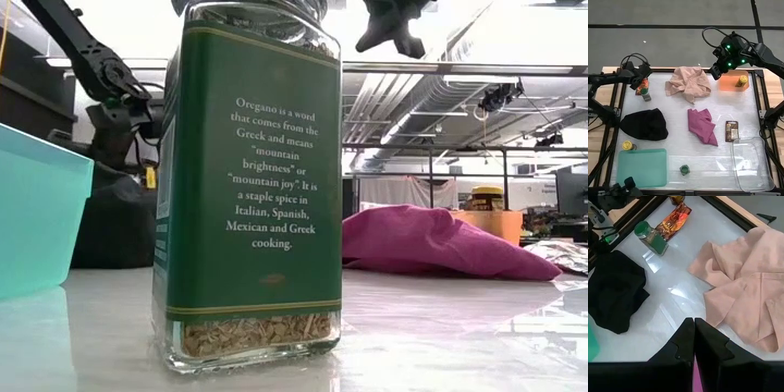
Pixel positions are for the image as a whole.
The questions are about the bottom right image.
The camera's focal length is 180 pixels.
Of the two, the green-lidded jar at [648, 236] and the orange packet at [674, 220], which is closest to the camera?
green-lidded jar
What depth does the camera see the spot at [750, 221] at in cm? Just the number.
44.6
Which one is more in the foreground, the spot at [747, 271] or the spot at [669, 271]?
spot at [747, 271]
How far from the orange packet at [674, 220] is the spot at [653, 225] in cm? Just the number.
8.5
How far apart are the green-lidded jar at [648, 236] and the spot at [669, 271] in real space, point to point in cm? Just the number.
11.1
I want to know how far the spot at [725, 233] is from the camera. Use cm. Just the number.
48.2
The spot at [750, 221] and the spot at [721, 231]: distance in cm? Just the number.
7.5
